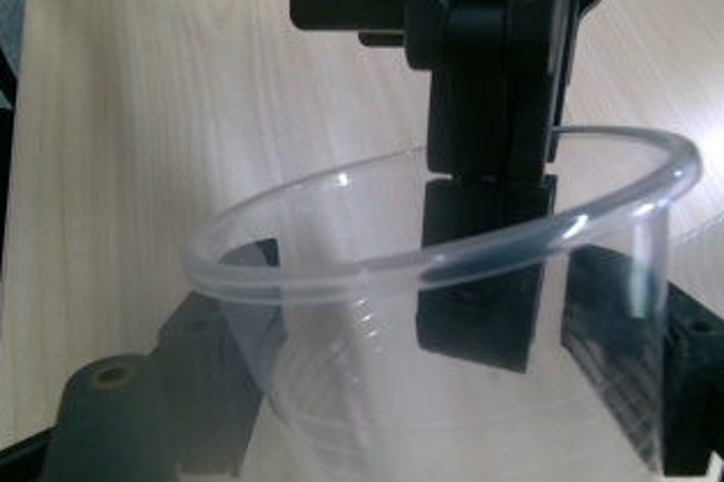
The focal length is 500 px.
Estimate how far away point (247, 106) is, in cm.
20.3
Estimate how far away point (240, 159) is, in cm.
18.9
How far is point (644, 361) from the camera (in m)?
0.073
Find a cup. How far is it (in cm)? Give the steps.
Pixel: (465, 411)
Edges: (230, 323), (660, 323)
Span in the image = 660 - 230 = 430 px
Physical span ~ 6.4 cm
Depth = focal length * physical span / span in the image = 500 * 6.4 / 430 = 7.4 cm
